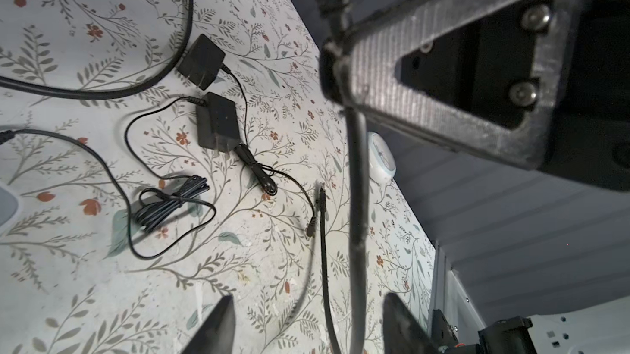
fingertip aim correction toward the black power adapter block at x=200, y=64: Left 4.3 inches, up 0.8 inches
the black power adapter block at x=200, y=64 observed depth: 12.1 inches
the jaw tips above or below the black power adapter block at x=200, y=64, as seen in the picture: Below
